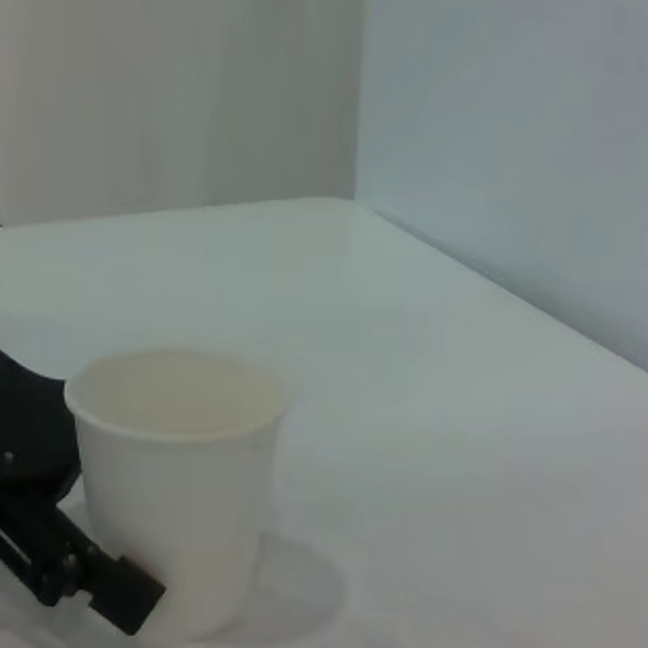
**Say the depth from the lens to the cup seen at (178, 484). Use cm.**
Approx. 37.1 cm

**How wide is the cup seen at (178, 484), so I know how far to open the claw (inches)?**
Approx. 2.3 in

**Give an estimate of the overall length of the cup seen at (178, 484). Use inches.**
Approx. 3.6 in

